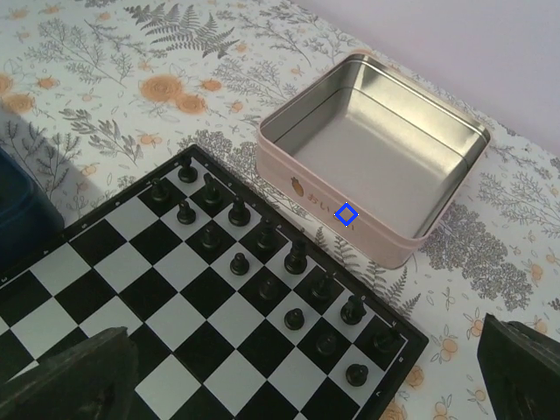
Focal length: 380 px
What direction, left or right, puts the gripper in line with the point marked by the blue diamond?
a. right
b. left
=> a
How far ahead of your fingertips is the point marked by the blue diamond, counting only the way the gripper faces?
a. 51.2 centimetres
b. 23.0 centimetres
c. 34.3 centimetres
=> b
